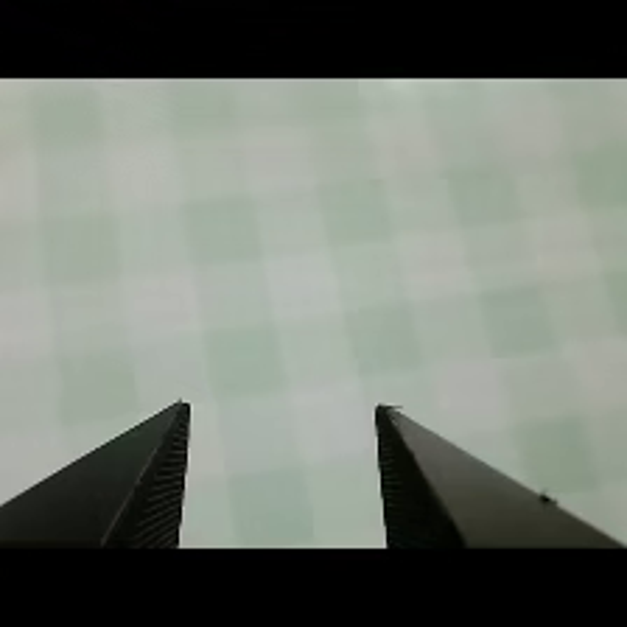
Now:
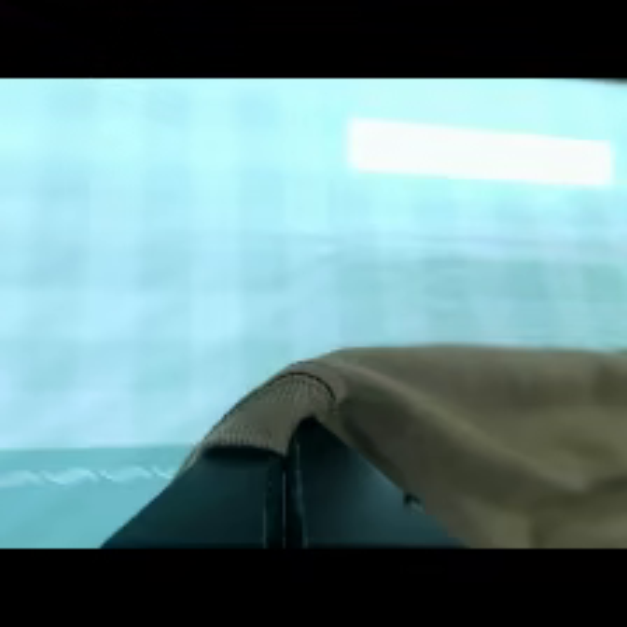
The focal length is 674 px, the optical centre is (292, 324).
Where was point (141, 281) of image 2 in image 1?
[78, 420]
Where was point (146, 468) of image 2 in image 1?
out of view
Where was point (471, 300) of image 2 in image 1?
[557, 357]
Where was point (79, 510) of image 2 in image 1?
out of view
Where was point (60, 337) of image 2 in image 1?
out of view
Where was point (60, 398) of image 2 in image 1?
out of view
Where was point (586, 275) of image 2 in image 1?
out of view
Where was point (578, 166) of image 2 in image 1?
out of view
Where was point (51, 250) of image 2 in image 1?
out of view
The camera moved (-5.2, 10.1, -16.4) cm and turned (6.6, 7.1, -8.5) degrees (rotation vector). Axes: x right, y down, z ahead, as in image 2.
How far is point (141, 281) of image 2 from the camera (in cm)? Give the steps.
In image 1: (78, 420)
Lens distortion: small
Corrected for the turn = (78, 420) rotated by (-6.6, -7.1, 8.5) degrees = (-43, 466)
Shift in y = 466 − 281 = 185 px
Pixels from centre = 466 − 324 = 142 px
Depth = (focal length × move down − pixels from centre × move ahead) ÷ shift = (674 × 10.1 − 142 × (-16.4)) ÷ 185 = (6807.4 − (-2328.8)) ÷ 185 = 9136.2 ÷ 185 = 49.4 cm
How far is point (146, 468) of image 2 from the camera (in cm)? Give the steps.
In image 1: out of view, so can't triangulate
Depth ≈ 44.4 cm
